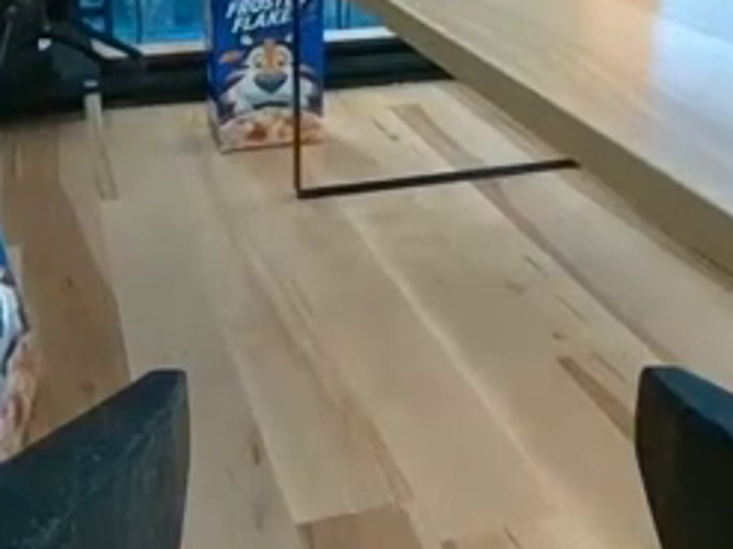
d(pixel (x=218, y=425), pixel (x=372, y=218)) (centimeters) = 20.6
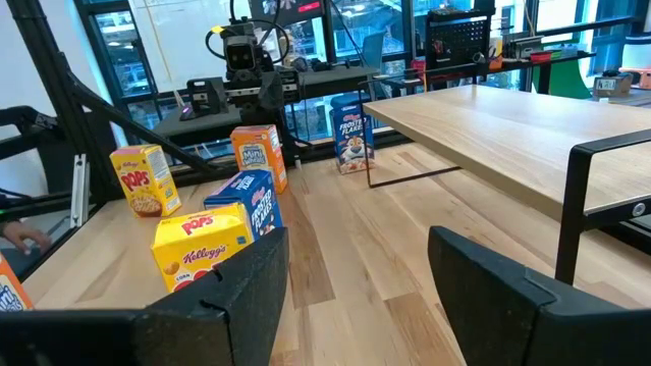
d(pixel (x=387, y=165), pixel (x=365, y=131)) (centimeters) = 9.2
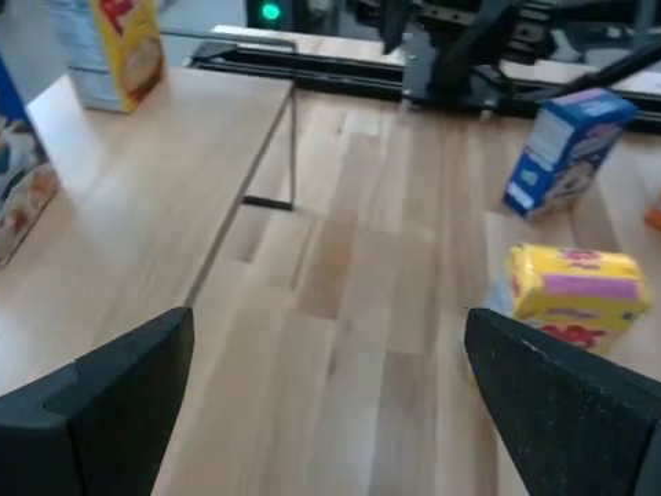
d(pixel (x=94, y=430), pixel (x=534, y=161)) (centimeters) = 47.3
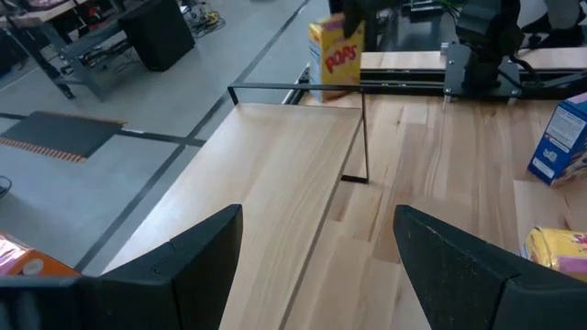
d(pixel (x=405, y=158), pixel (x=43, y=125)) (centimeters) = 355.8
